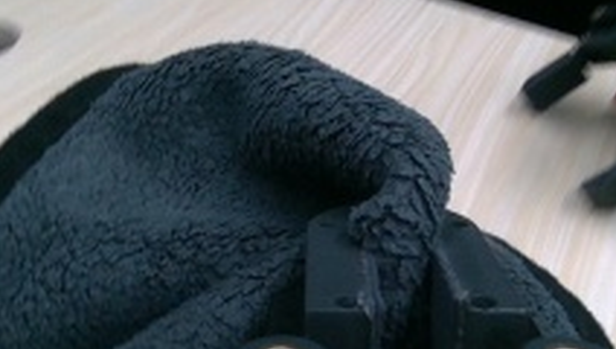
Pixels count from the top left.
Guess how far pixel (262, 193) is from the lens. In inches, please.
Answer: 5.1 in
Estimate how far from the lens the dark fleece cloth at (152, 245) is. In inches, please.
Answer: 4.8 in
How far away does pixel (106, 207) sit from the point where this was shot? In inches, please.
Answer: 5.2 in
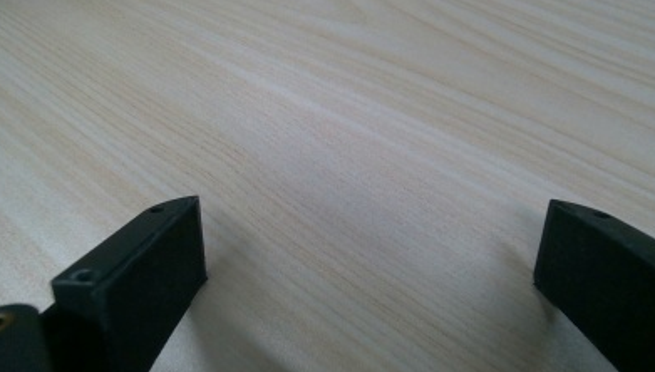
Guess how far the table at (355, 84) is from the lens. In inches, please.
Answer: 5.2 in
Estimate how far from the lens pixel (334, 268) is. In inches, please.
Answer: 3.9 in
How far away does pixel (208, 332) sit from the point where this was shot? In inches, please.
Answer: 3.7 in
